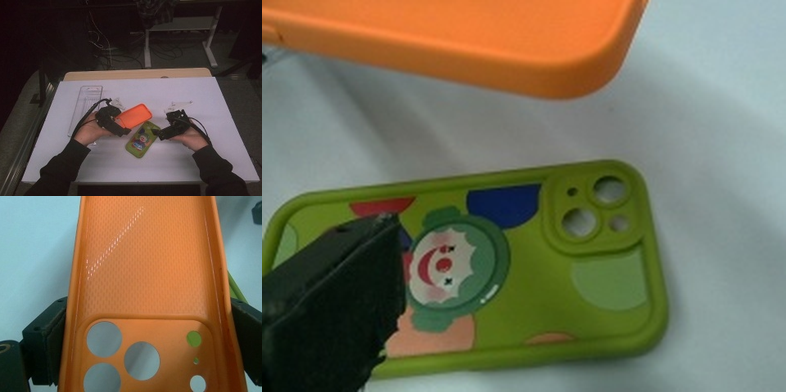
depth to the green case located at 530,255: 0.162 metres.
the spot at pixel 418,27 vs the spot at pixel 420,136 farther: The spot at pixel 420,136.
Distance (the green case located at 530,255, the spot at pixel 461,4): 0.086 metres.
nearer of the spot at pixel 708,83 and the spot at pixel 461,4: The spot at pixel 461,4.
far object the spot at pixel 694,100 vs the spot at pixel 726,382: The spot at pixel 694,100.
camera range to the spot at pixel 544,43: 0.109 metres.
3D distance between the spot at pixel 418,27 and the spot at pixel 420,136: 0.102 metres.
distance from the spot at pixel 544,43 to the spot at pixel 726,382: 0.120 metres.
